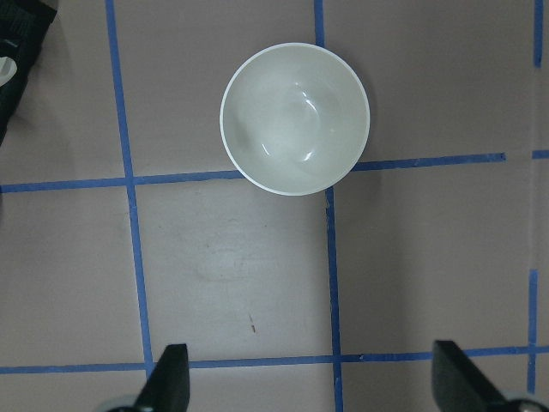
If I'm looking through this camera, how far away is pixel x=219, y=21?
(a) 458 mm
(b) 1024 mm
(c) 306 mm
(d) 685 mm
(a)

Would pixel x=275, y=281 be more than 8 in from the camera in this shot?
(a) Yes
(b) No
(a)

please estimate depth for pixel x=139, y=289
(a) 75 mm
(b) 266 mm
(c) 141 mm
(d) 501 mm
(d)

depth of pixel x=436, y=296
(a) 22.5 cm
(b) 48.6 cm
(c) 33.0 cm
(b)

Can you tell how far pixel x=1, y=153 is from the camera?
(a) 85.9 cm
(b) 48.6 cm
(b)

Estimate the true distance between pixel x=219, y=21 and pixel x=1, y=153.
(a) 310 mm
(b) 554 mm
(a)

